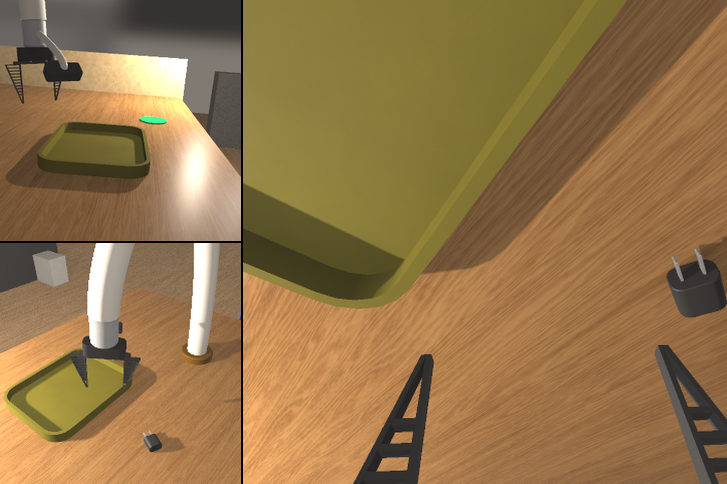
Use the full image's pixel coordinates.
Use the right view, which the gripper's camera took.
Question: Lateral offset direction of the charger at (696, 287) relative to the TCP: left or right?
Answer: right

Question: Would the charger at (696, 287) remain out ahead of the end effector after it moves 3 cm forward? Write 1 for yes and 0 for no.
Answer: 1

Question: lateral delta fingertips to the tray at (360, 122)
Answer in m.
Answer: 0.079 m left

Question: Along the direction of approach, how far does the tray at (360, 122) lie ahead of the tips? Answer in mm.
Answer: ~102 mm

